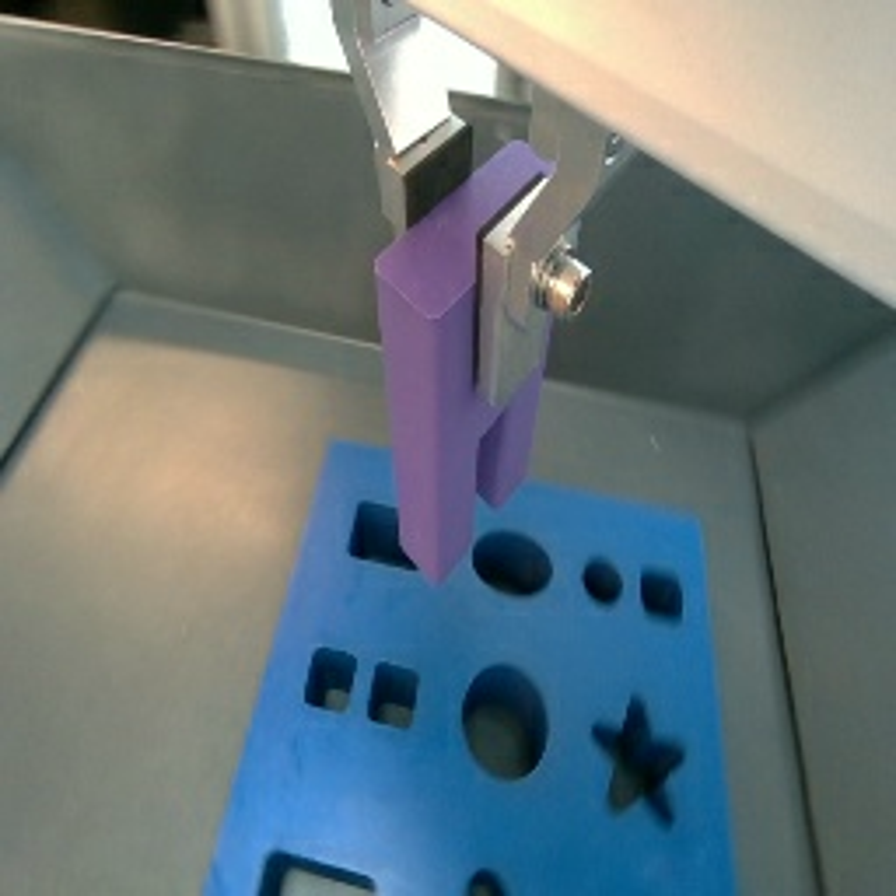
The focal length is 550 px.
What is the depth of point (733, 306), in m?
0.38
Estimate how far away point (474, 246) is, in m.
0.13
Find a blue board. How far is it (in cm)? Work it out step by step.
Pixel: (540, 719)
Edges: (267, 670), (712, 670)
Span in the image = 712 - 267 = 445 px
Actual span ~ 23.0 cm
Distance from the camera = focal length * actual span / span in the image = 550 * 23.0 / 445 = 28.4 cm
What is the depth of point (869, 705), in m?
0.29
